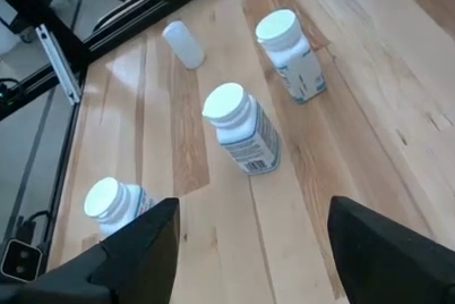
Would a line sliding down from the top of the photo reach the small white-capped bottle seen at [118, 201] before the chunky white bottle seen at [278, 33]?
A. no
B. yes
A
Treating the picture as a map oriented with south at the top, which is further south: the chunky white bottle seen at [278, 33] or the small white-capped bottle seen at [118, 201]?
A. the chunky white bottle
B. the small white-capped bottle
A
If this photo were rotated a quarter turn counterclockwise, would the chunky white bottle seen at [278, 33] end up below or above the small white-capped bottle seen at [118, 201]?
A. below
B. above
B
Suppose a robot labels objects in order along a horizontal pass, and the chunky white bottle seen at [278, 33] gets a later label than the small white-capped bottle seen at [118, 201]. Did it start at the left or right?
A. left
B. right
A
